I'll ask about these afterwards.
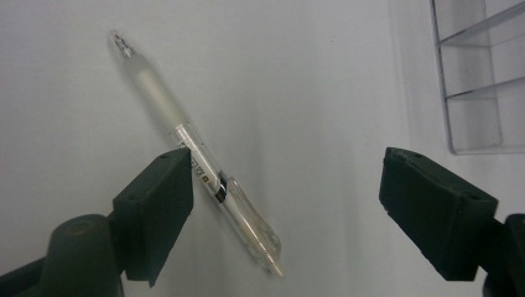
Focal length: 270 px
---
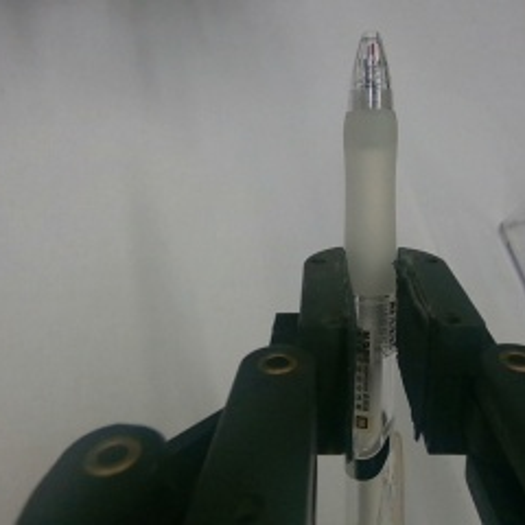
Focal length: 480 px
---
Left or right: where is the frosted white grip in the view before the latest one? left
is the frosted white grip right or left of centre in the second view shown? right
